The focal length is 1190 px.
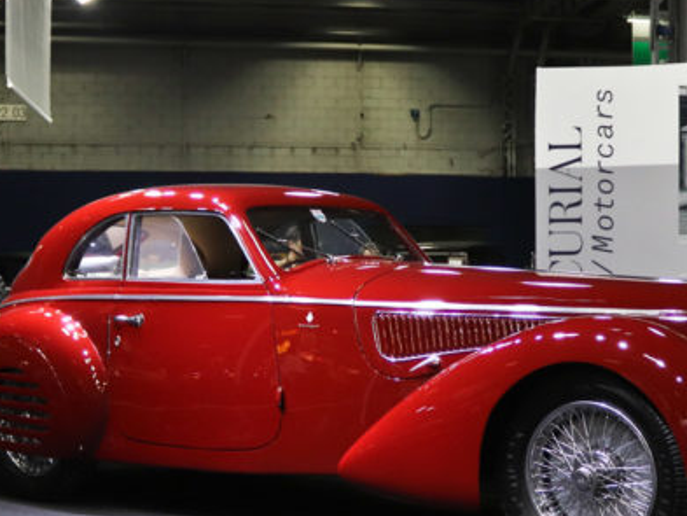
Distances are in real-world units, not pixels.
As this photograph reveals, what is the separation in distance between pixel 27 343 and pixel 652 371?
9.78 feet

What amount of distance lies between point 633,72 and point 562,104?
0.53m

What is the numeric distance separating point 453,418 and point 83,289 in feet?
7.06

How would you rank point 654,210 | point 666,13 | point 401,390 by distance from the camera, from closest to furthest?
point 401,390 → point 654,210 → point 666,13

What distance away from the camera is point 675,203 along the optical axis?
7.78 metres

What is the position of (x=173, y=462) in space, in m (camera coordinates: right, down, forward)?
(-0.73, 0.89, 5.30)

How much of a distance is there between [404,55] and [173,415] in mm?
15739

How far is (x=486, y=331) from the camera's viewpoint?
455 centimetres

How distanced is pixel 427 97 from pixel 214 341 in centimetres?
1571

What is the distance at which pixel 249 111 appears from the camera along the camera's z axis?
2027 cm

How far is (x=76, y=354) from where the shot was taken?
17.9 ft

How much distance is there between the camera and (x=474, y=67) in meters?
20.5

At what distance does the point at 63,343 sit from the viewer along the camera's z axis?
5.51 metres

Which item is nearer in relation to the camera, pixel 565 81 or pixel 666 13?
pixel 565 81

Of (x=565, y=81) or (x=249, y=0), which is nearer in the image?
(x=565, y=81)

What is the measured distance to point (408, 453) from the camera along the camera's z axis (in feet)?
14.5

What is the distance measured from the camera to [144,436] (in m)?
5.36

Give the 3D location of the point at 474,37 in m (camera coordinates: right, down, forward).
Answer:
(2.23, -3.73, 20.24)

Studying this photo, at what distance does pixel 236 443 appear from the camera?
5107 millimetres

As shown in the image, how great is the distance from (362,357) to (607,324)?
44.0 inches

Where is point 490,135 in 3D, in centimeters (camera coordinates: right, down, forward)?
(254, -211, 2054)

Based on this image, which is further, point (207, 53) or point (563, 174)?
point (207, 53)

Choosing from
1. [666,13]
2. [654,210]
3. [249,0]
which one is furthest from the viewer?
[249,0]
